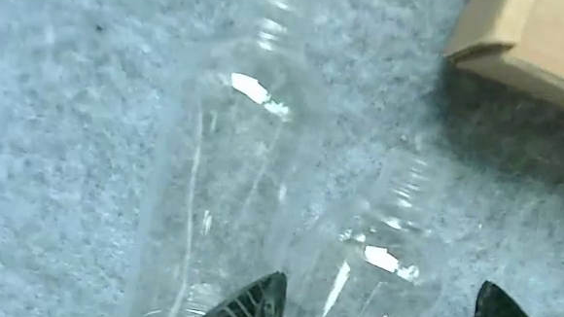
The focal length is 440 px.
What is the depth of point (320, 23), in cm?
12.6
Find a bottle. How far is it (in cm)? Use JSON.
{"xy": [245, 133], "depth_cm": 13.6}
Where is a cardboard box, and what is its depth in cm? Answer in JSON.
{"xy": [539, 31], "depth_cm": 8.5}
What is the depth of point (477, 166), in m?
0.13
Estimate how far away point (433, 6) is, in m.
0.12
